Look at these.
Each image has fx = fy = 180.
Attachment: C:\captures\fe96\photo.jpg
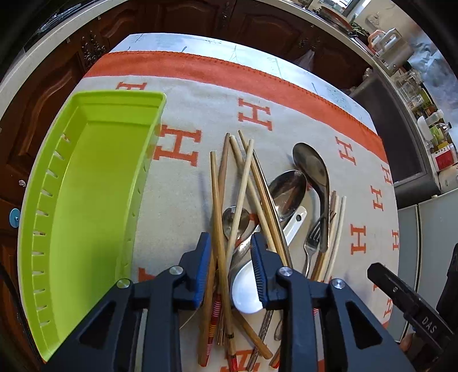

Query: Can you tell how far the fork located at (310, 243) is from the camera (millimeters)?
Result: 181 millimeters
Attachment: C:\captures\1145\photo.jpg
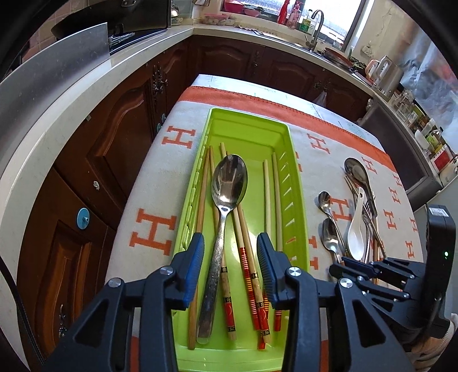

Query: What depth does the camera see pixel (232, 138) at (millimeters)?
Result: 265 millimeters
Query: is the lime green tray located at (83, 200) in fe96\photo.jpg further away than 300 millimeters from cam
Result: no
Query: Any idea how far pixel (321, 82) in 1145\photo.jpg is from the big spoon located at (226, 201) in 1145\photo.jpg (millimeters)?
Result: 954 millimeters
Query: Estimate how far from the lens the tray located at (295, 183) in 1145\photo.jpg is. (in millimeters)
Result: 192 millimeters
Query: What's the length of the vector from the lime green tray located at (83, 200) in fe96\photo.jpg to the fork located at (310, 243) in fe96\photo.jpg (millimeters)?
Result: 248 millimeters
